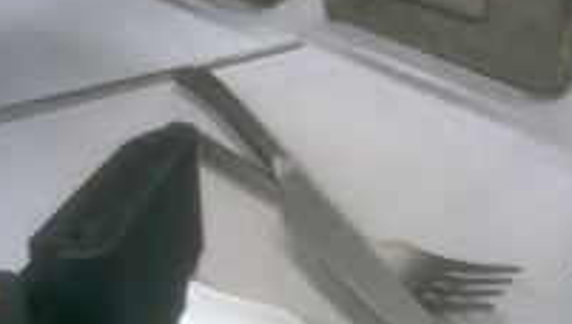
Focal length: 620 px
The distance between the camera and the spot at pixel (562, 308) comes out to 200 millimeters.
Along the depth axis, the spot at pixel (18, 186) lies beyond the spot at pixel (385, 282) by 92 millimeters.
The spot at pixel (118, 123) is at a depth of 327 millimeters.
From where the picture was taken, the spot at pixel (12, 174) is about 314 millimeters away.
